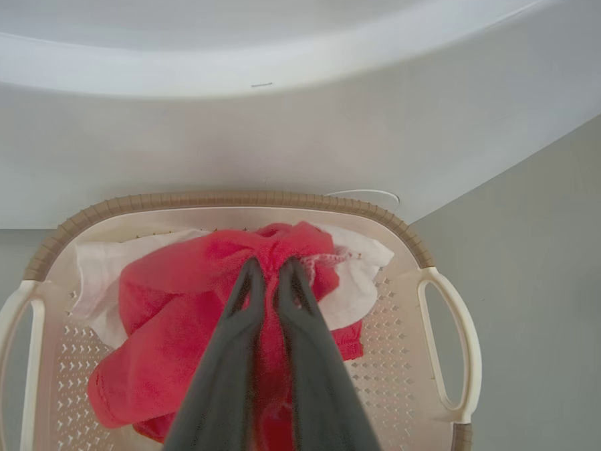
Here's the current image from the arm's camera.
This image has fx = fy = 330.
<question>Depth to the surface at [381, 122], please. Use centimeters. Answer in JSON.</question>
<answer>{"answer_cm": 18.8}</answer>
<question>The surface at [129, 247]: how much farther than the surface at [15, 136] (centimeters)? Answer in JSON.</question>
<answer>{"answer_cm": 5.0}</answer>
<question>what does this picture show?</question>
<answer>A dark two-fingered gripper is over a cream basket, at a bunched-up red cloth with some white cloth beside it, next to a big white curved object.</answer>
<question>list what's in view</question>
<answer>A laundry basket, red and white cloth items, dark gripper fingers, and a large white appliance-like object on a grey floor.</answer>
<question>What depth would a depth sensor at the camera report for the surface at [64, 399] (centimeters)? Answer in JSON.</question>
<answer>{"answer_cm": 21.8}</answer>
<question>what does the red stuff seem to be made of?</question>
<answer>soft fabric</answer>
